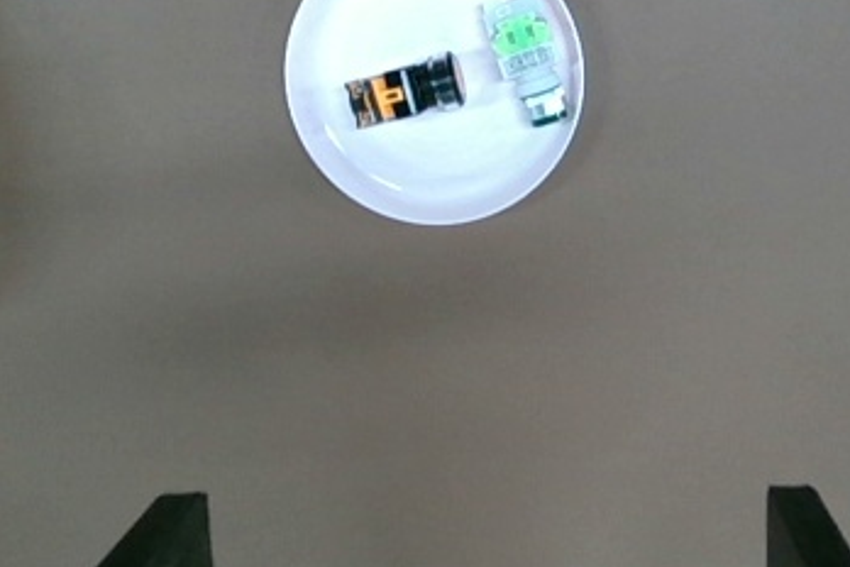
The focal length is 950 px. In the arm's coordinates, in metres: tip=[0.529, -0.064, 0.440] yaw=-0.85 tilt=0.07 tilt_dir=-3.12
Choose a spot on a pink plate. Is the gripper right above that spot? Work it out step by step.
Pink plate: at (438, 184)
Spot straight below the gripper: (554, 144)
Gap right in the picture ≈ -0.075 m
Gap up in the picture ≈ -0.026 m
Picture right, in the arm's axes = (cos(yaw), sin(yaw)) = (cos(-0.85), sin(-0.85)) = (0.660, -0.751)
Picture up, in the arm's axes = (-sin(yaw), cos(yaw)) = (0.751, 0.660)
Move = gap right × picture right + gap up × picture up = -0.075 × (0.660, -0.751) + (-0.026) × (0.751, 0.660) = (-0.069, 0.039) m
Target = tip + move = (0.529, -0.064) + (-0.069, 0.039) = (0.460, -0.025) m
Length of the move = √((-0.069)² + 0.039²) = 0.079 m
Lined up (within 0.02 m)? 0.079 ≥ 0.02, so no
